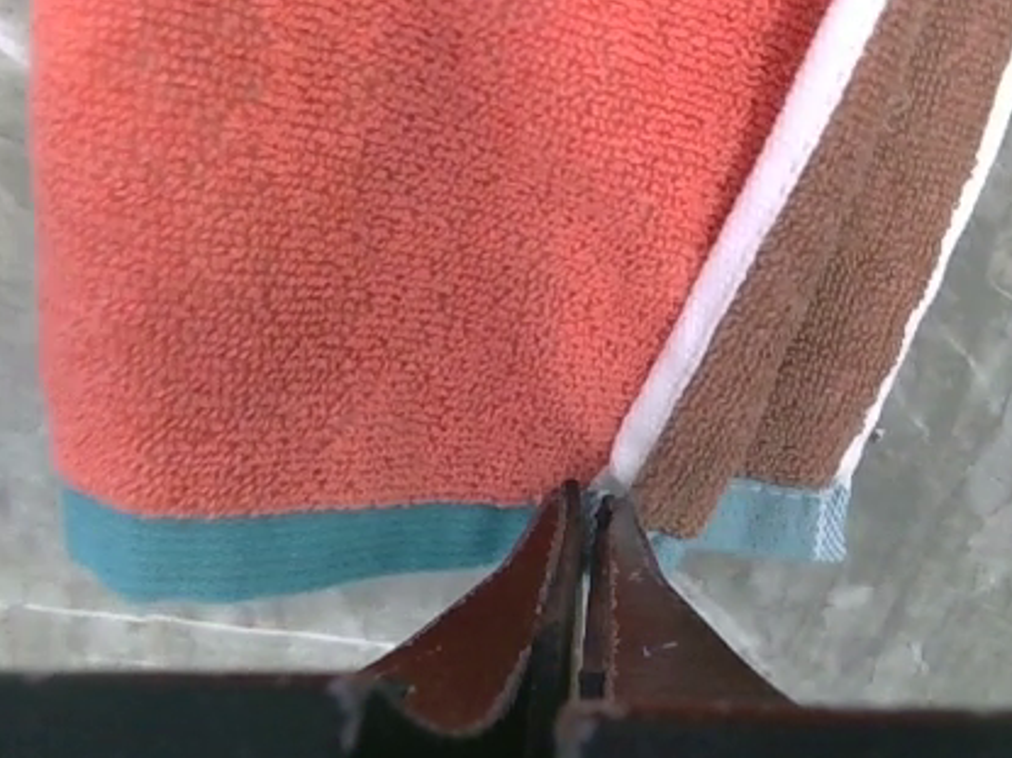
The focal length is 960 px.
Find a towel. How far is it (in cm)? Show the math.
Location: (347, 179)
Edges: (37, 207), (971, 207)
Apparent size = 971 - 37 = 934 px
True size ≈ 13.0 cm
Distance from the camera = focal length × true size / apparent size = 960 × 13.0 / 934 = 13.4 cm
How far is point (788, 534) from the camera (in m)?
0.164
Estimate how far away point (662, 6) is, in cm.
12.7
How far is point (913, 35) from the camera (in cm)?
13.1
